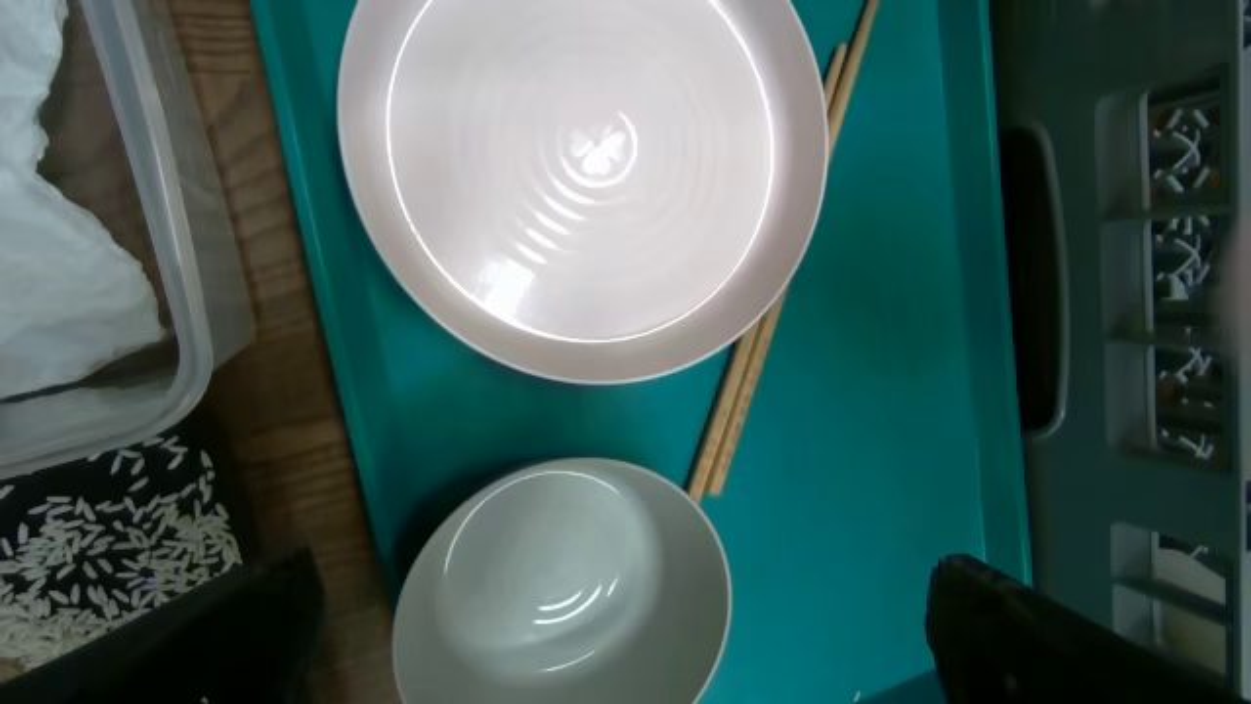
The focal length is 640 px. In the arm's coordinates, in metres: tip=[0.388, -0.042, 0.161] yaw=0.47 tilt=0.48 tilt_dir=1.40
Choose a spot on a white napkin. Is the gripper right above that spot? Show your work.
White napkin: pixel (75, 290)
Spot straight below the gripper: (502, 406)
Offset right in the picture ≈ -0.136 m
Offset up in the picture ≈ 0.043 m
Picture right, in the arm's axes = (cos(yaw), sin(yaw)) = (cos(0.47), sin(0.47)) = (0.892, 0.453)
Picture up, in the arm's axes = (-sin(yaw), cos(yaw)) = (-0.453, 0.892)
Move = offset right × picture right + offset up × picture up = -0.136 × (0.892, 0.453) + 0.043 × (-0.453, 0.892) = (-0.141, -0.023) m
Goal = tip + move = (0.388, -0.042) + (-0.141, -0.023) = (0.247, -0.065) m
Length of the move = √((-0.141)² + (-0.023)²) = 0.143 m
Lined up (within 0.02 m)? 0.143 ≥ 0.02, so no
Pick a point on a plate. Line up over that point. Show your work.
Plate: pixel (583, 137)
Spot straight below the gripper: (502, 406)
Offset right in the picture ≈ 0.032 m
Offset up in the picture ≈ 0.107 m
Picture right, in the arm's axes = (cos(yaw), sin(yaw)) = (cos(0.47), sin(0.47)) = (0.892, 0.453)
Picture up, in the arm's axes = (-sin(yaw), cos(yaw)) = (-0.453, 0.892)
Move = offset right × picture right + offset up × picture up = 0.032 × (0.892, 0.453) + 0.107 × (-0.453, 0.892) = (-0.020, 0.110) m
Goal = tip + move = (0.388, -0.042) + (-0.020, 0.110) = (0.368, 0.068) m
Length of the move = √((-0.020)² + 0.110²) = 0.112 m
Lined up already (within 0.02 m)? 0.112 ≥ 0.02, so no
